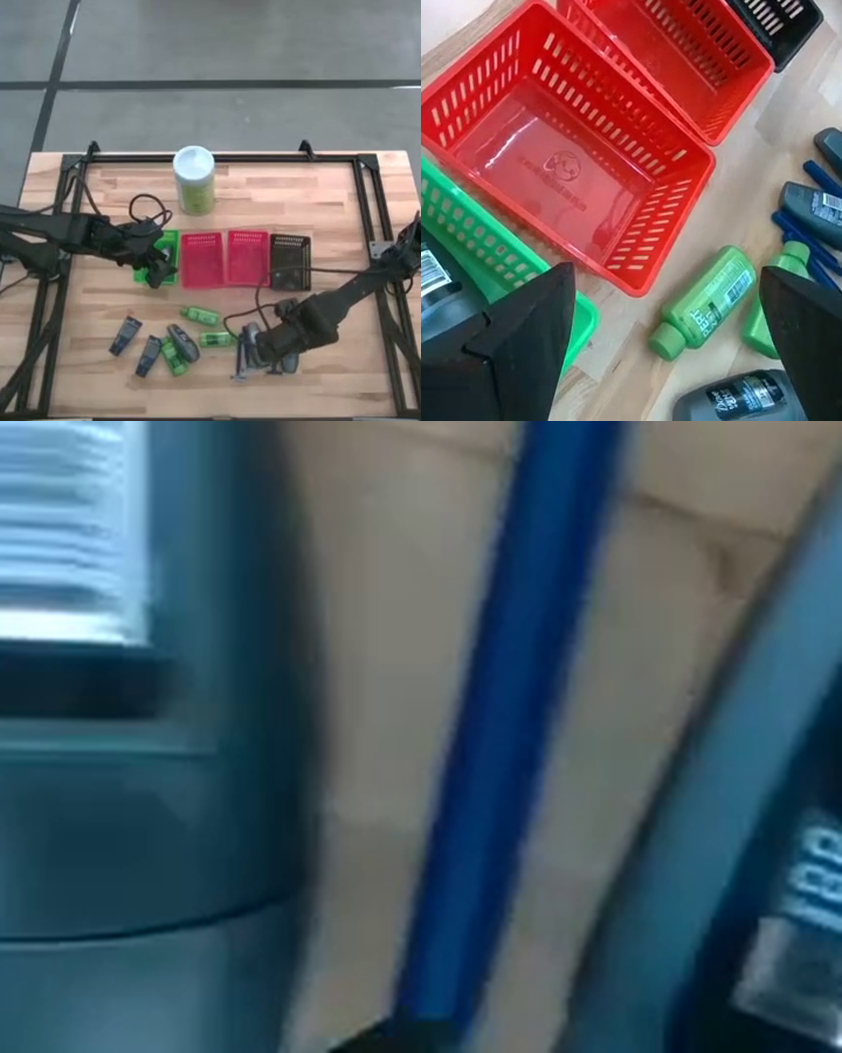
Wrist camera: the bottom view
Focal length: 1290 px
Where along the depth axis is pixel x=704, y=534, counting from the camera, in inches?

5.2 inches

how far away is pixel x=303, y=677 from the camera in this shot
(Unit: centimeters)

13.2 centimeters

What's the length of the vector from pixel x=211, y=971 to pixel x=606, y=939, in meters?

0.037 meters

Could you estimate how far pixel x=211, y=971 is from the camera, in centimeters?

12.6 centimeters

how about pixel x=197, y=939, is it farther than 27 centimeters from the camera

No

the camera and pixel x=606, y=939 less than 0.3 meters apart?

Yes

